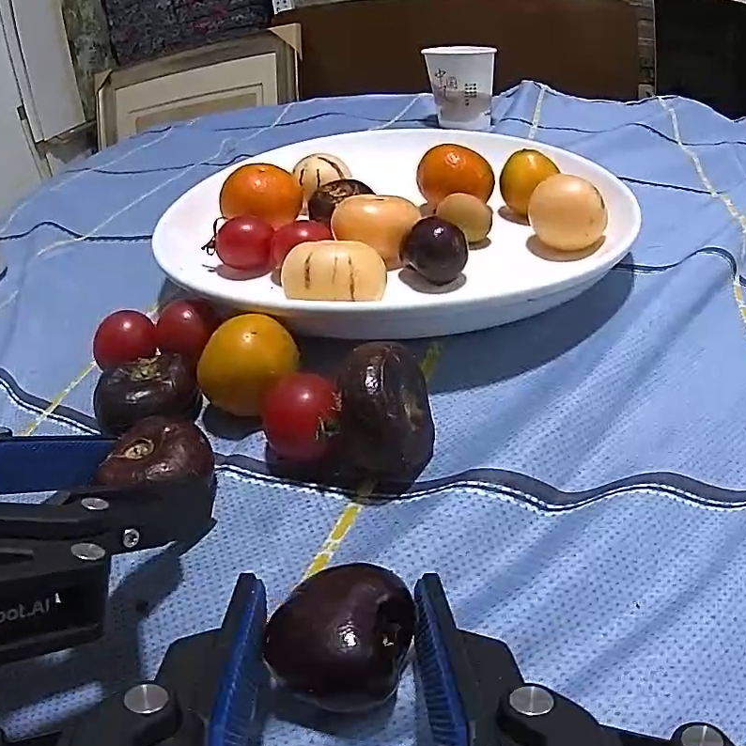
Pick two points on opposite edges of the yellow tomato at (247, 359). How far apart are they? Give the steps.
True size ≈ 3.7 cm
Edges: (211, 402), (278, 323)
Apparent size = sqrt((278 - 211)^2 + (402 - 323)^2) = 104 px
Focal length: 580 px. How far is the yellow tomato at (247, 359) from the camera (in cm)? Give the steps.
Depth = focal length * true size / apparent size = 580 * 3.7 / 104 = 20.6 cm
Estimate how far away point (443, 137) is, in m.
0.365
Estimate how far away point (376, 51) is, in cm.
117.8
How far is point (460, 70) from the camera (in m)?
0.457
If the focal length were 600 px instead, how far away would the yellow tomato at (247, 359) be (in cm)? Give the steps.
Depth = focal length * true size / apparent size = 600 * 3.7 / 104 = 21.3 cm
